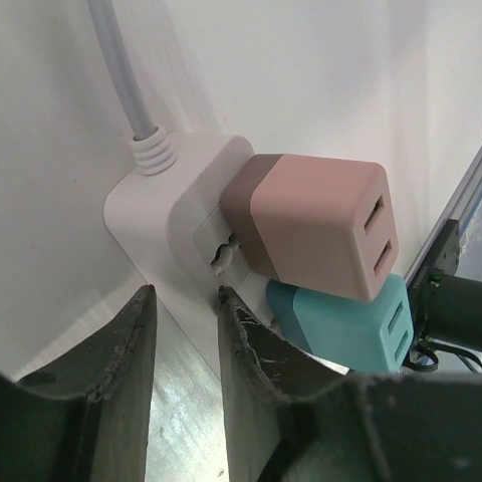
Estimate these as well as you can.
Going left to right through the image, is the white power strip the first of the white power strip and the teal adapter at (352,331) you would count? yes
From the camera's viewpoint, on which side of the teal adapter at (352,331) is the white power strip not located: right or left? right
